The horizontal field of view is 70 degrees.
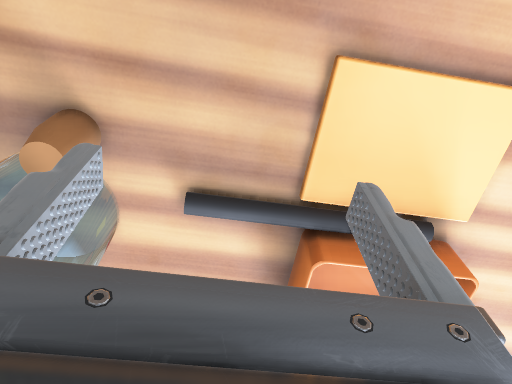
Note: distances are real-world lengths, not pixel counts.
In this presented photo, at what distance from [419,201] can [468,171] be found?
0.121ft

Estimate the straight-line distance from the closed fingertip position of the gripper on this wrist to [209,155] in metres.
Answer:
0.089

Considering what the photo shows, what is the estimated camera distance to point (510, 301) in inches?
12.79

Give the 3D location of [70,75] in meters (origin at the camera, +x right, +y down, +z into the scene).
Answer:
(-0.111, -0.070, 0.220)

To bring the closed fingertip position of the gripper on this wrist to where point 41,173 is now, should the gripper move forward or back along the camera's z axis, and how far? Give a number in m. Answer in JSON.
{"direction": "back", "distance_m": 0.039}

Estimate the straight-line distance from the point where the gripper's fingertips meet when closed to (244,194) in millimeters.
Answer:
100

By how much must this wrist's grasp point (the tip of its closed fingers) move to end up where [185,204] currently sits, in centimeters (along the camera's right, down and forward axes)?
(-3.7, 1.2, 8.5)

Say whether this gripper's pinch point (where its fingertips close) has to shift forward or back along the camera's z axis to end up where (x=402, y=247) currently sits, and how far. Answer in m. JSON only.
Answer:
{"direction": "back", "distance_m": 0.040}

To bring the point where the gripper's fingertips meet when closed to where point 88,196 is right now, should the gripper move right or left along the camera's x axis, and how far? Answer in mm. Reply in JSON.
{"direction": "left", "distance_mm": 55}

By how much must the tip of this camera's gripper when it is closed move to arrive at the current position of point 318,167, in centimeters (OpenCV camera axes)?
(5.3, -1.3, 8.2)

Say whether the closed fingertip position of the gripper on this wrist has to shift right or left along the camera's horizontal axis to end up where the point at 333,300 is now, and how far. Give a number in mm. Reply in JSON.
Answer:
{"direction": "right", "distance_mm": 27}

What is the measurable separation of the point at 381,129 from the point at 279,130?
65 mm

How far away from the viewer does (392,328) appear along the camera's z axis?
0.073 m

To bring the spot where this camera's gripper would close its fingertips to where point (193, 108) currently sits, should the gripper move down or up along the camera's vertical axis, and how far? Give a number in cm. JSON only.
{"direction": "up", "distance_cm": 4.9}

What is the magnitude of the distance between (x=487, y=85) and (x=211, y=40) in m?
0.168

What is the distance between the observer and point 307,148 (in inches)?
9.74

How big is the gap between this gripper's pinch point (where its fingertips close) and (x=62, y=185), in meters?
0.068

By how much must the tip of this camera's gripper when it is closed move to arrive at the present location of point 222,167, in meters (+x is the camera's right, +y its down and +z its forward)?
(-0.012, -0.013, 0.089)

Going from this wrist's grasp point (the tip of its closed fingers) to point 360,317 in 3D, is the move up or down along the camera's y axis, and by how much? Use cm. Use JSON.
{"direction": "down", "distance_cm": 2.9}

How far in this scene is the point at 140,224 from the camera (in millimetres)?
273
